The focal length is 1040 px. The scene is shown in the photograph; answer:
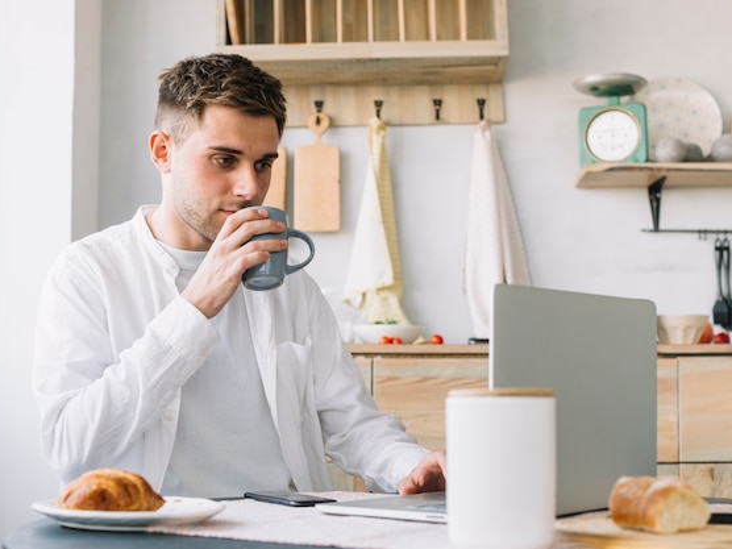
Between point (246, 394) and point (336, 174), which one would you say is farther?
point (336, 174)

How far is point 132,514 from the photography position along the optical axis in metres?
0.95

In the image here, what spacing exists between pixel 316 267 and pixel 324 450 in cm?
164

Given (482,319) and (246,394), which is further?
(482,319)

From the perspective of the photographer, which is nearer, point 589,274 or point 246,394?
point 246,394

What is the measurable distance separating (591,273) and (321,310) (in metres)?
1.65

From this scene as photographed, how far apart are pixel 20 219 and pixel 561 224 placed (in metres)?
1.69

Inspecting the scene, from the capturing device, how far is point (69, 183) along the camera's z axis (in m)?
3.09

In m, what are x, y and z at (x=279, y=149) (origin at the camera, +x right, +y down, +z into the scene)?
(-0.28, -0.41, 3.39)

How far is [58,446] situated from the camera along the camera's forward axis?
142cm

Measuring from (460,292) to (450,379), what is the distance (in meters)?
0.57

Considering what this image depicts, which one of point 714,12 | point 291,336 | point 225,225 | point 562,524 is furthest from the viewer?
point 714,12

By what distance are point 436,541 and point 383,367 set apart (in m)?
1.96

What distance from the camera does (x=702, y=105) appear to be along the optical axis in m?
3.39

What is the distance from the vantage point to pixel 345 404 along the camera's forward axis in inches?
71.8

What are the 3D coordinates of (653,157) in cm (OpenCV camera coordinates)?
(90, -37, 326)

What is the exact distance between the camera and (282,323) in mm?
1831

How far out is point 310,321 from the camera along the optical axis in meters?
1.91

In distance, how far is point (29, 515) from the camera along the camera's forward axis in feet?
9.79

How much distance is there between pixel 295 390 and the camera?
1.77 metres

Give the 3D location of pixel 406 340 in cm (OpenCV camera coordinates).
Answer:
(12, 19, 306)

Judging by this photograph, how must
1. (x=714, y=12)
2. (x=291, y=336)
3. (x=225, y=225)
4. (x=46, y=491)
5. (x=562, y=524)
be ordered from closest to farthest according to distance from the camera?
(x=562, y=524), (x=225, y=225), (x=291, y=336), (x=46, y=491), (x=714, y=12)

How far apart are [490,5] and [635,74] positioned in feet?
1.70
